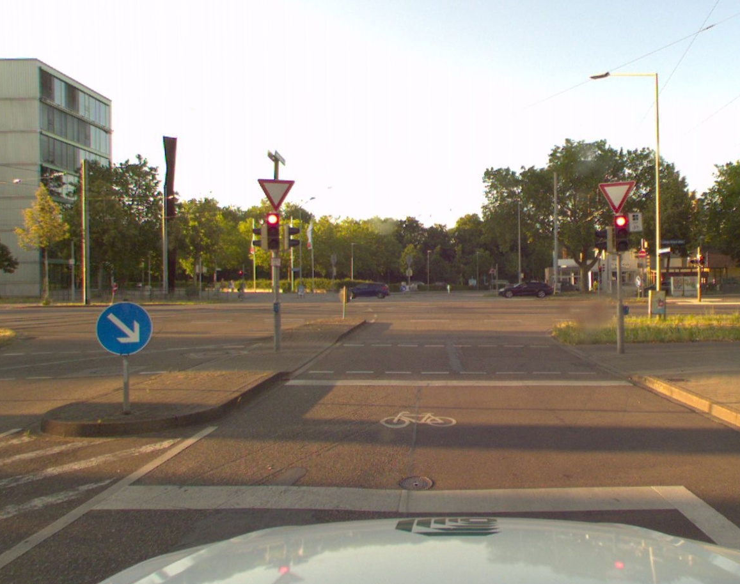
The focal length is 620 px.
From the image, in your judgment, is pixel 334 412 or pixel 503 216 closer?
pixel 334 412

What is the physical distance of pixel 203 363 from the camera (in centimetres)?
1299

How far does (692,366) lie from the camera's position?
10.7 meters

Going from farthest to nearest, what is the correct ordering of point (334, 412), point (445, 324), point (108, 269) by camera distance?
1. point (108, 269)
2. point (445, 324)
3. point (334, 412)

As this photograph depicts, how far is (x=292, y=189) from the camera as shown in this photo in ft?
47.9

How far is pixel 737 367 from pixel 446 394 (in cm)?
535

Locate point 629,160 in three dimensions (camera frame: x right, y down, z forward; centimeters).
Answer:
(2854, -1416, 6472)

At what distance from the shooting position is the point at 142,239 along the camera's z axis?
72361mm

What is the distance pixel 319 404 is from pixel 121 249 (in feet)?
202

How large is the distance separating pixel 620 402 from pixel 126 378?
8279 millimetres

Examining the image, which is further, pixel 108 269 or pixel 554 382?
pixel 108 269

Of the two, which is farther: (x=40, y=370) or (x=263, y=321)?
(x=263, y=321)

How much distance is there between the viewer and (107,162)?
7507 centimetres

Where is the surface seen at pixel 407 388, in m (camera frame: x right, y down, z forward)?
(0.62, 1.45, 9.52)

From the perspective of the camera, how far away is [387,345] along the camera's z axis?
16.0m

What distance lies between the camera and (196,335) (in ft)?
67.0

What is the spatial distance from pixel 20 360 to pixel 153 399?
29.4 feet

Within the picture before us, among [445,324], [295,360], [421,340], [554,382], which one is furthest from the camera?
[445,324]

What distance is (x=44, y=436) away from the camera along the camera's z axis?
7058 mm

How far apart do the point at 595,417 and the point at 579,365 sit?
530cm

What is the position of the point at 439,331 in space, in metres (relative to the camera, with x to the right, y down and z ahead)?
(2.37, 1.27, 20.15)

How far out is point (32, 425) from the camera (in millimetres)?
7596

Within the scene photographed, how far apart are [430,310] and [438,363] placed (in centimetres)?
1851
